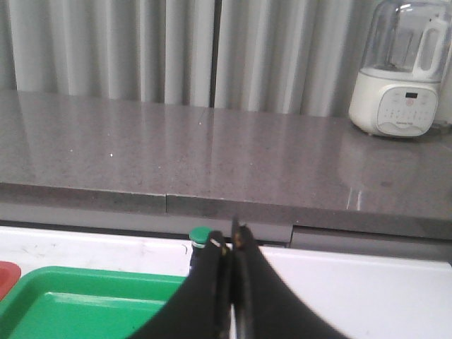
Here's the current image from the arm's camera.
How far is the green button from the end effector fingertips?
A) 813 millimetres
B) 420 millimetres
B
